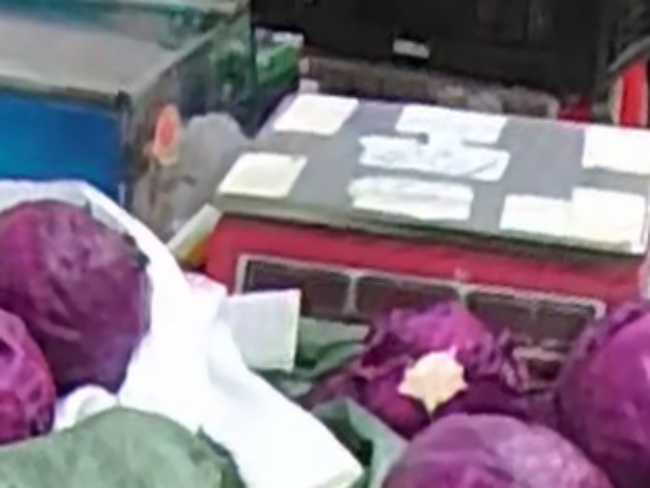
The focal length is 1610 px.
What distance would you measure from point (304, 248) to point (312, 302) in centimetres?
4.0

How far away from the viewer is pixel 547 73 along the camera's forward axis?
255.8cm

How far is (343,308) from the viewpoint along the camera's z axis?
3.745 feet

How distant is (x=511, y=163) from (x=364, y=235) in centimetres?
13.6

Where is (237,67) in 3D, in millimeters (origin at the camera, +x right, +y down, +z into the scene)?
(-75, -152, 1379)

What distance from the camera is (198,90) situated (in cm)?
143.6

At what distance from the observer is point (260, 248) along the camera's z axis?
115.2cm

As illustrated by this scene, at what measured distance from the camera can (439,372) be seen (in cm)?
97.1

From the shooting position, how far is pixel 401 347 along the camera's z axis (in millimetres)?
982

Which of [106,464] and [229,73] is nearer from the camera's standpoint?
[106,464]

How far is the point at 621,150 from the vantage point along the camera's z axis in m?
1.193

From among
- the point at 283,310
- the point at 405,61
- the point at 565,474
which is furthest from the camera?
the point at 405,61

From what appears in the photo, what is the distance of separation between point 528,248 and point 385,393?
173mm

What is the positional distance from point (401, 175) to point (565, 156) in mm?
119

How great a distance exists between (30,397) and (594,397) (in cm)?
32.8

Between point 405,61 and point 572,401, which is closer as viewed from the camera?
point 572,401

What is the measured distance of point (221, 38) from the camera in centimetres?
134.0

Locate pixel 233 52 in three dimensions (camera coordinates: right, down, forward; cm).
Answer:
(-7.6, -16.0, 134.1)

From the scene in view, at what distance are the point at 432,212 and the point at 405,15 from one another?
1807 millimetres

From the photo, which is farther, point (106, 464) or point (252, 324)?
point (252, 324)

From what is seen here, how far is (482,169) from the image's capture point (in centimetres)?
118.5

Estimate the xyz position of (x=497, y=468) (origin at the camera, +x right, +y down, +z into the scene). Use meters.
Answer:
(0.086, 0.112, 0.822)

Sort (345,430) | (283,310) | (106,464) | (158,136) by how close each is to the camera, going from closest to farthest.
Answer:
(106,464), (345,430), (283,310), (158,136)
